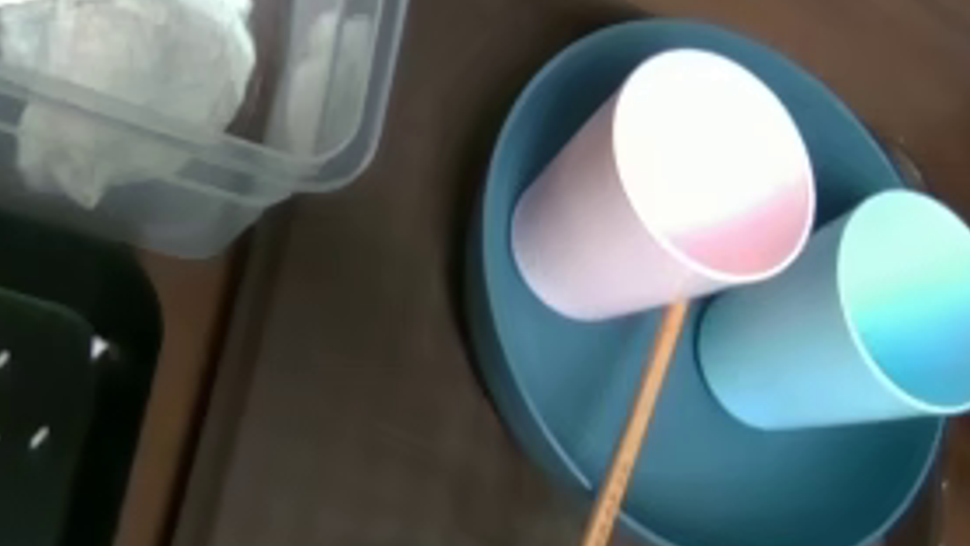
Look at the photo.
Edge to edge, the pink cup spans 2.7 inches.
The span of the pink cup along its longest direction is 3.8 inches.
